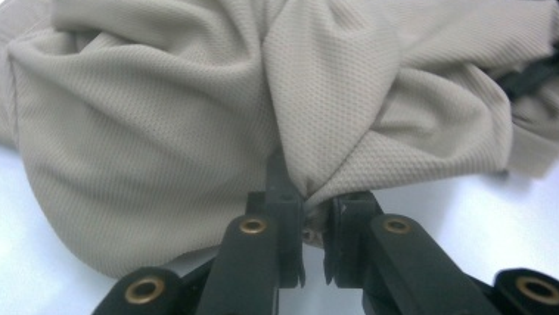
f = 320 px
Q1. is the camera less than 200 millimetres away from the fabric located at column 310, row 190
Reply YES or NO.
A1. YES

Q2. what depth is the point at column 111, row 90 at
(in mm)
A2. 96 millimetres.

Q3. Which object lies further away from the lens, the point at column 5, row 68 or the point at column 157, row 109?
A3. Looks like the point at column 5, row 68.

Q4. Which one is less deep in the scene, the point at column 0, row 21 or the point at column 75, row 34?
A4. The point at column 75, row 34 is nearer the lens.

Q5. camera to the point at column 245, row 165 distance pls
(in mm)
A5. That's 107 millimetres.

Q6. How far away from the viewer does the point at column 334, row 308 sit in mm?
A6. Around 122 millimetres.

